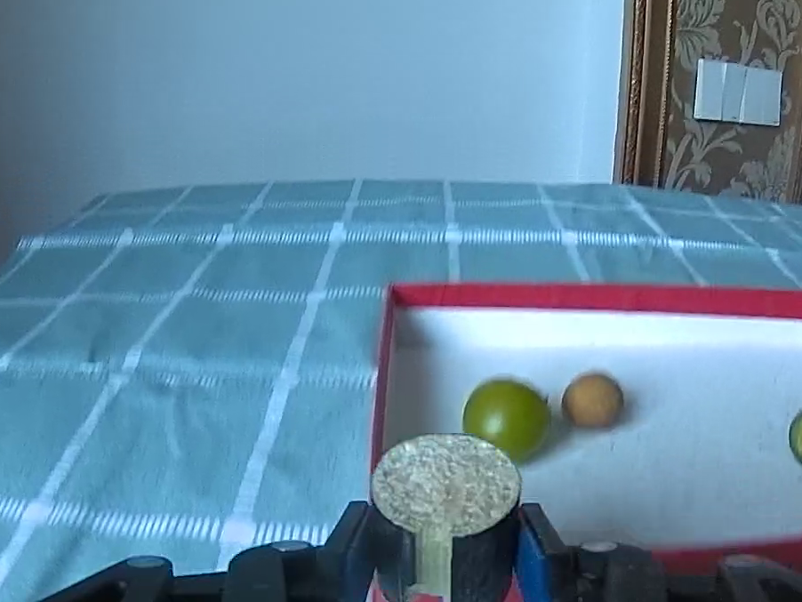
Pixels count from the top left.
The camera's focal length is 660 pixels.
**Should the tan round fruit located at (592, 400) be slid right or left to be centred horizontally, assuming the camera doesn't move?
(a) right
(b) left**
(b)

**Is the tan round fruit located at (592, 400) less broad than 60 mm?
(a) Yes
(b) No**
(a)

